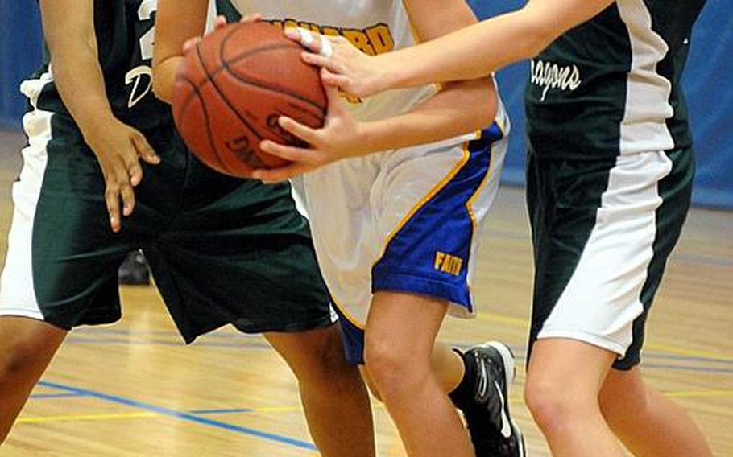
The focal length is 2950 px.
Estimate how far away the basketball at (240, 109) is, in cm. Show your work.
Edge pixels: (249, 21), (249, 178)
Real size ≈ 26.3 cm
Size in the image = 178 - 21 = 157 px
Distance from the camera = focal length * real size / size in the image = 2950 * 26.3 / 157 = 494.2 cm
